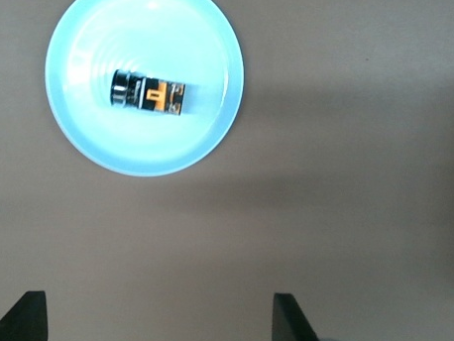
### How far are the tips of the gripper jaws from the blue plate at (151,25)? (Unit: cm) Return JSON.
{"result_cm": 28.1}

